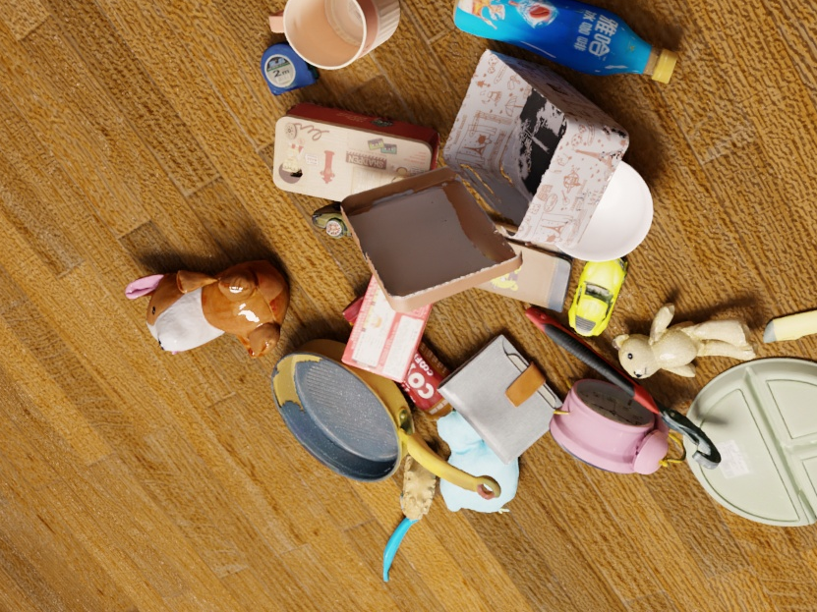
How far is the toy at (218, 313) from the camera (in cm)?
109.2
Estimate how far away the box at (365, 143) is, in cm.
98.5
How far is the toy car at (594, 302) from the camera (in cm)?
100.7
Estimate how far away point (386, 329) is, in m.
1.022
